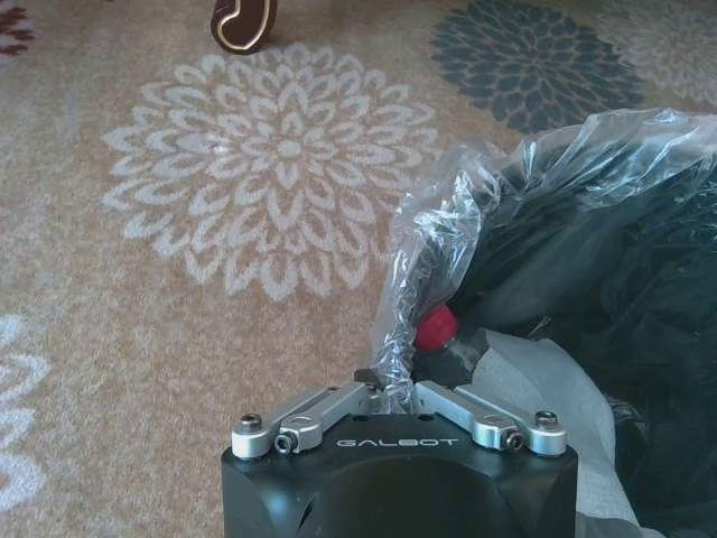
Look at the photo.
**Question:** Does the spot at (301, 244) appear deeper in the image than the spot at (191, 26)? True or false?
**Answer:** False

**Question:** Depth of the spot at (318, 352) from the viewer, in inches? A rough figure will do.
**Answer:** It's roughly 18 inches from the lens.

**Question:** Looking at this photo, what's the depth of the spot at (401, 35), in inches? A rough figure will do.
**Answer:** Depth: 30 inches.

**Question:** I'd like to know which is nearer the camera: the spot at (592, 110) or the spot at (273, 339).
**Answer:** Looks like the spot at (273, 339).

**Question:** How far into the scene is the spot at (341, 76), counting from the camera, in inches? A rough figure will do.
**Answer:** Roughly 27 inches from the viewpoint.

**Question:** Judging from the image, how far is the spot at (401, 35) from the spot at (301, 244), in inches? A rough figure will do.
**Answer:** 18 inches

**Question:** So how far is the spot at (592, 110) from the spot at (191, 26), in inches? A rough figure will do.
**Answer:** Around 26 inches, point to point.

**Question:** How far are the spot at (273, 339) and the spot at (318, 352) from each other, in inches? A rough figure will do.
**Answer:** Somewhere around 2 inches.

